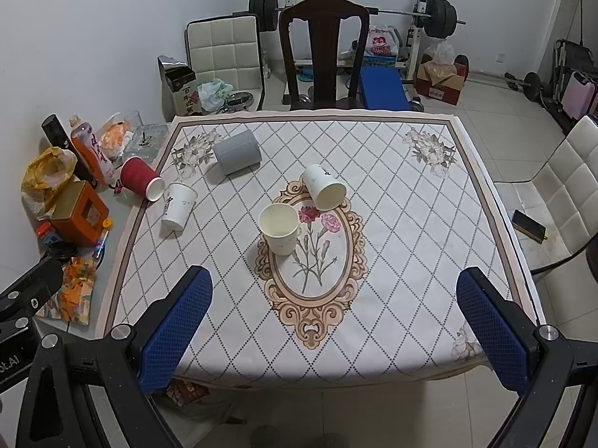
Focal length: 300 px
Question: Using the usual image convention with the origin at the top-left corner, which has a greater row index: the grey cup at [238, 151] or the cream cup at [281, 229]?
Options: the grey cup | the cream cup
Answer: the cream cup

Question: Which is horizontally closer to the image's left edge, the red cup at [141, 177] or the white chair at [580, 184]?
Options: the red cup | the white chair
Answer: the red cup

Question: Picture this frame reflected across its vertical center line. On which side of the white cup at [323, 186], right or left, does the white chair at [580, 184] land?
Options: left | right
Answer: left

